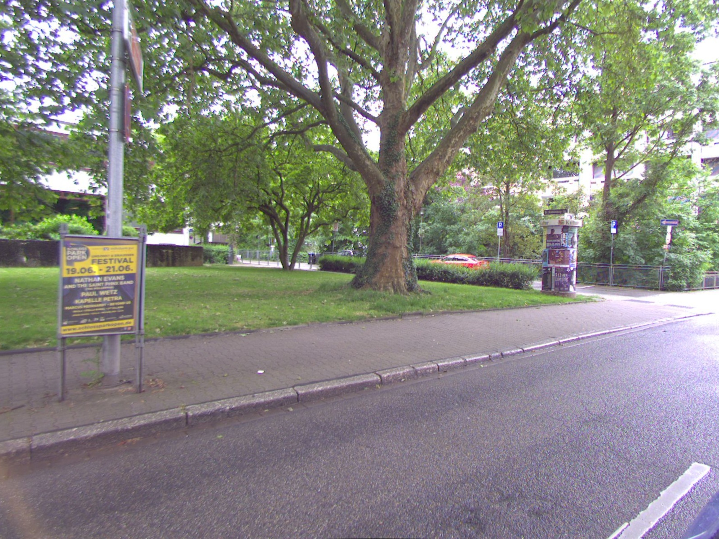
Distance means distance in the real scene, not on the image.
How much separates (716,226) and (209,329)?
3350cm

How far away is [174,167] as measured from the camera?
58.8 ft

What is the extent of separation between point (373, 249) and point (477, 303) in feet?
10.3

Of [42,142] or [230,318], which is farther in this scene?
[42,142]

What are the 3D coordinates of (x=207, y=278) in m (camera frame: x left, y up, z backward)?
(5.54, -0.31, -16.62)

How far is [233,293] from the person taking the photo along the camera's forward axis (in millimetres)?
11893

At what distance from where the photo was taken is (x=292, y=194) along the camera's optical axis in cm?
3137

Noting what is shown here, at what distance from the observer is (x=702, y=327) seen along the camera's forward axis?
1040 cm

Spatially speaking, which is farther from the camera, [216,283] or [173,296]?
[216,283]

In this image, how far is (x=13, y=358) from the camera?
5.66 meters

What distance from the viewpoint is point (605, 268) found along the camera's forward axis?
24863mm

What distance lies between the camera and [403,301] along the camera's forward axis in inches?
424

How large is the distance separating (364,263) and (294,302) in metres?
2.93

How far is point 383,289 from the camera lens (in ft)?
39.3

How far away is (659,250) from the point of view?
23.3 m

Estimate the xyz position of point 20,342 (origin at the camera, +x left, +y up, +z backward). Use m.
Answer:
(4.50, -0.93, -6.16)

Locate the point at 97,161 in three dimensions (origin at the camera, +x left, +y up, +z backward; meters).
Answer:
(7.95, 3.15, -13.90)

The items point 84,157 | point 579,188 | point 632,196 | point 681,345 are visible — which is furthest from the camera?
point 579,188

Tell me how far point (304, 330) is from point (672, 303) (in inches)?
565

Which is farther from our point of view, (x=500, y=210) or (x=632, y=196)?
(x=500, y=210)

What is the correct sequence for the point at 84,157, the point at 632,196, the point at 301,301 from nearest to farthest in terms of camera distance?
the point at 301,301 → the point at 84,157 → the point at 632,196

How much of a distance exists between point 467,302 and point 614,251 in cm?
1812

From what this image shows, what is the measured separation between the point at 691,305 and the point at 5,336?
19.0 m
